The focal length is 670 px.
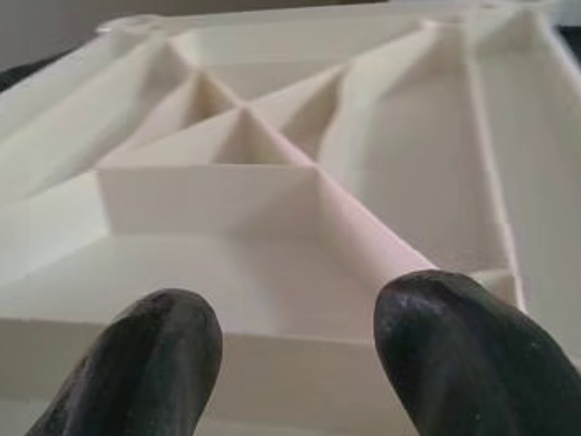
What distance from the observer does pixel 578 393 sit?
0.067 metres

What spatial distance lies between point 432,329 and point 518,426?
21 millimetres

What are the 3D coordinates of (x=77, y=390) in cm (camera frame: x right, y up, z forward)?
(-2.2, -1.8, 6.8)

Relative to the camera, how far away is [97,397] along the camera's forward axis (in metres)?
0.066

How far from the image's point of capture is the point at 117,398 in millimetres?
66

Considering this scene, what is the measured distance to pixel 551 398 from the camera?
0.066 m

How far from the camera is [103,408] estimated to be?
0.214ft

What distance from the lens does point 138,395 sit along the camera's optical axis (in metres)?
0.068

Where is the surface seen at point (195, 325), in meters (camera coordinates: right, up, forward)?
(-0.012, -0.014, 0.086)

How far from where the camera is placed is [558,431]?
0.207 feet

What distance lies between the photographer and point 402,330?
0.094 metres

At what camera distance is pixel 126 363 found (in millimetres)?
70

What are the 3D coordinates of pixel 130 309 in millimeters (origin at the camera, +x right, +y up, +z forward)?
(-21, -12, 87)
